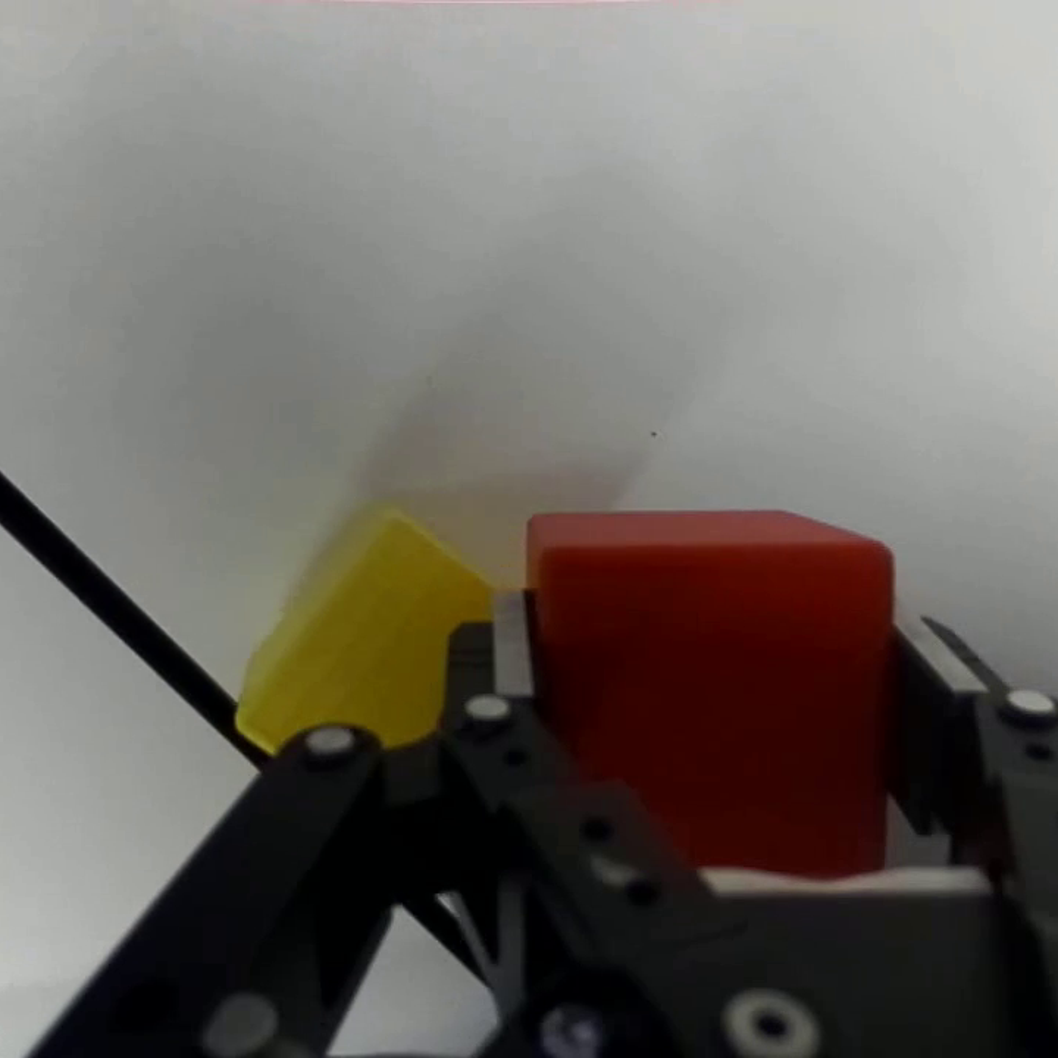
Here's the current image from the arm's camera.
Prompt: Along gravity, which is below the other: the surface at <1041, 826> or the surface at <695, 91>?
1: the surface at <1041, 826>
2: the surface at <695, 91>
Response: 2

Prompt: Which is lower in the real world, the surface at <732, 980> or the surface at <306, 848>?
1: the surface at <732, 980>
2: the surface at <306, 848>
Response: 2

